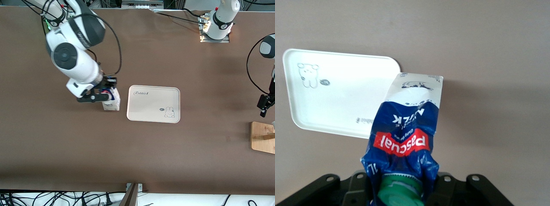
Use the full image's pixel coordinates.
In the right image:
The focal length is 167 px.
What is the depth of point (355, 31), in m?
0.39
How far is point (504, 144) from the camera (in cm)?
41.5
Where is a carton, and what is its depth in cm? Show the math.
Position in the image: (404, 129)
Endpoints: (369, 138), (433, 141)
Apparent size = √((433 - 369)² + (141 - 138)²) = 64 px
Physical size ≈ 5.0 cm
Depth = focal length · physical size / apparent size = 167 · 5.0 / 64 = 13.0 cm
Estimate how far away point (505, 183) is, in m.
0.45
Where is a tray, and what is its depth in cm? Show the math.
Position in the image: (339, 94)
Endpoints: (335, 134), (342, 53)
Apparent size = √((342 - 335)² + (134 - 53)²) = 81 px
Physical size ≈ 22.7 cm
Depth = focal length · physical size / apparent size = 167 · 22.7 / 81 = 46.8 cm
